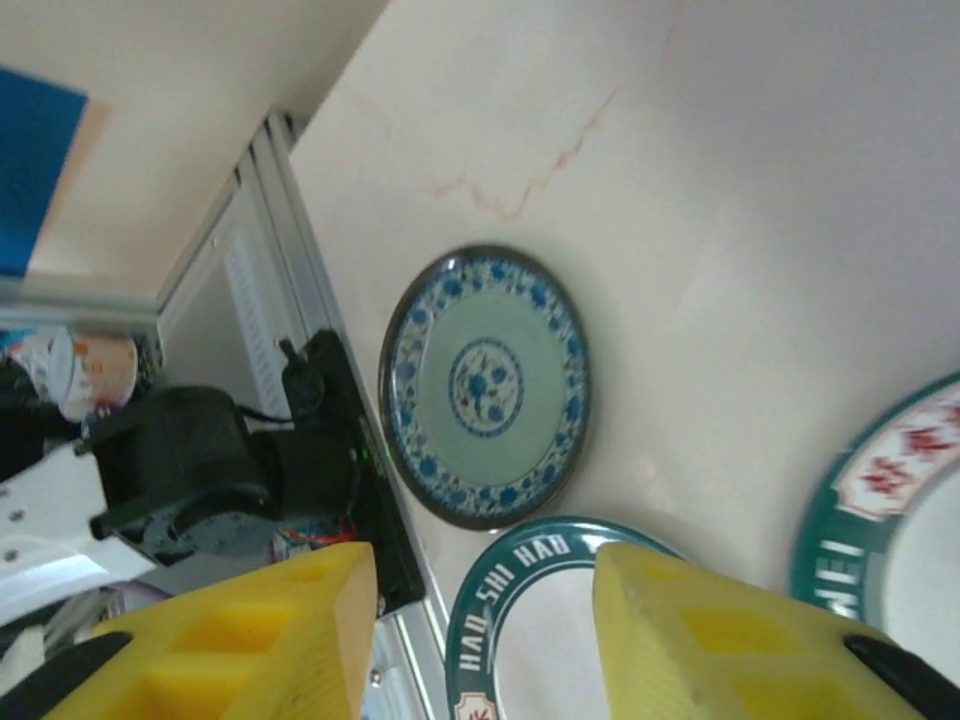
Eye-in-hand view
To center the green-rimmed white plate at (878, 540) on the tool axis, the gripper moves 13.1 cm to the right and 6.9 cm down.
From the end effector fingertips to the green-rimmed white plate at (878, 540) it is 16.8 cm.
